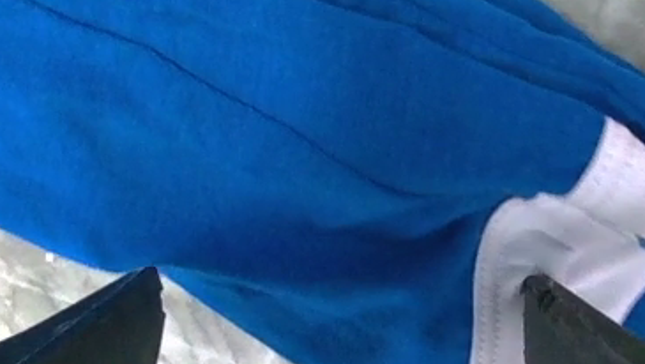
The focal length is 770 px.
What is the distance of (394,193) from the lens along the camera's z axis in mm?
143

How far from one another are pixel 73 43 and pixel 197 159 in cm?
3.1

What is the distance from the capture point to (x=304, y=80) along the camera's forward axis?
0.137 metres

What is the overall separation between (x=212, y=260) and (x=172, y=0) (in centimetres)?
5.1

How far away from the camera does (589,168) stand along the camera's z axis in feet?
0.429

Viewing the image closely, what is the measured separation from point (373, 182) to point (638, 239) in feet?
0.164

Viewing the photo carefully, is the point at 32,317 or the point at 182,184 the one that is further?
the point at 32,317

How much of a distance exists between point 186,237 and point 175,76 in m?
0.033

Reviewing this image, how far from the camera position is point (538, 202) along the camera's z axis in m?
0.138

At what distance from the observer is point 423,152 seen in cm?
13.7

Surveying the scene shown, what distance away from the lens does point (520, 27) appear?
13.0cm

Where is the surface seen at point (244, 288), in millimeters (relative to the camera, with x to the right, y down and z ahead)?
(-16, 22, 161)

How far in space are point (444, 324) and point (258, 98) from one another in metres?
0.059

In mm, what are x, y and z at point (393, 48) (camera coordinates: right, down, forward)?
(12, -23, 133)

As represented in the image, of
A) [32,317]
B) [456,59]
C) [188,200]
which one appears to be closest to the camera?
[456,59]

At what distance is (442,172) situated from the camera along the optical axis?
0.452ft

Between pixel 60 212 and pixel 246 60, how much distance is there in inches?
2.09

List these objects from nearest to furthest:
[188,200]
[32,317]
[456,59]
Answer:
[456,59] < [188,200] < [32,317]

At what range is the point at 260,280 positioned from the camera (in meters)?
0.156

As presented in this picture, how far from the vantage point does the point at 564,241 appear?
0.141 meters

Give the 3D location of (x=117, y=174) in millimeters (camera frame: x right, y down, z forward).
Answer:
(-40, -2, 153)

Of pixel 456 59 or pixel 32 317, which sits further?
pixel 32 317

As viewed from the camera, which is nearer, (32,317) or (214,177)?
(214,177)
